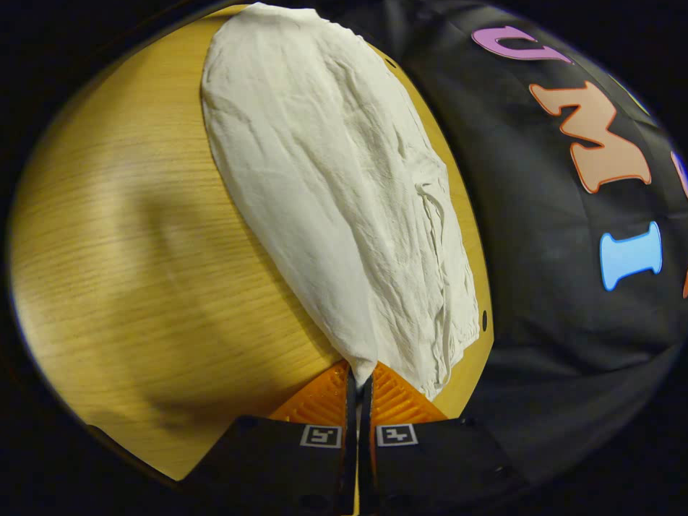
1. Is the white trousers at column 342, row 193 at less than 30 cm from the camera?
Yep
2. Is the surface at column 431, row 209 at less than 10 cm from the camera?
Nope
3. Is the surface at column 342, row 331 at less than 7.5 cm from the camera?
Nope
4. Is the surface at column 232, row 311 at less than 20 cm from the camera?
Yep
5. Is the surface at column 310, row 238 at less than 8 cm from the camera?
Nope
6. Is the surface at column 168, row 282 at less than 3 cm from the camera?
Nope
